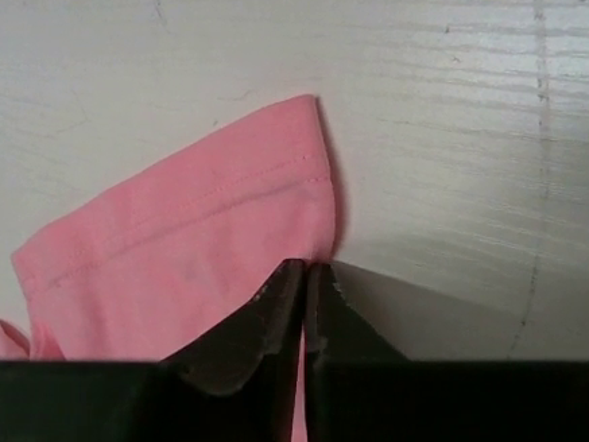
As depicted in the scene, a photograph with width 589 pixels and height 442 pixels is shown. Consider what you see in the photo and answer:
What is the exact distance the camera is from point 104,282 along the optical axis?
0.212 metres

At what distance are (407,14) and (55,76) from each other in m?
0.147

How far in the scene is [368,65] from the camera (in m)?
0.135

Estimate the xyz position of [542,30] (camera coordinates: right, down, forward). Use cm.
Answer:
(5.4, -4.2, 11.1)

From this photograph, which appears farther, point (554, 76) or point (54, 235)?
point (54, 235)

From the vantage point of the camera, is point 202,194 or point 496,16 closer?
point 496,16

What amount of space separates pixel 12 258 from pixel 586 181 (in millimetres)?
238

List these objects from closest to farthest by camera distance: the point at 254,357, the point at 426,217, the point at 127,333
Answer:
the point at 254,357
the point at 426,217
the point at 127,333

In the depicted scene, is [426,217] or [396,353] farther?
[426,217]

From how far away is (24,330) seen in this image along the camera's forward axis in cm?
25.6

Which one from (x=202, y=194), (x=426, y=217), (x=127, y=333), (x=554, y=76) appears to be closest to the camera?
(x=554, y=76)

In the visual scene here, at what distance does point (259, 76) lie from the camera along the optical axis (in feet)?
0.511

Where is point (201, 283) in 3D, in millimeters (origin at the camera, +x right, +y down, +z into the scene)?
(-31, 21, 181)

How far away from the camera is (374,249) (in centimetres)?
14.3

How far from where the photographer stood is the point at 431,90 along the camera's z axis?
127 mm

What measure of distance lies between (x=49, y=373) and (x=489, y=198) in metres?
0.108

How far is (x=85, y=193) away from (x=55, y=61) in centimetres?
5.2

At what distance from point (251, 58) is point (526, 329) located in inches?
4.17

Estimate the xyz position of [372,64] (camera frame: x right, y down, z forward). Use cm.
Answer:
(2.0, -4.1, 13.5)

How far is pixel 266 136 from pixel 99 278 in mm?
101

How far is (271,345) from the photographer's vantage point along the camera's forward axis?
0.090 meters

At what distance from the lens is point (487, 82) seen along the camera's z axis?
119 millimetres

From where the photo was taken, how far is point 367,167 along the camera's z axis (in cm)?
14.0
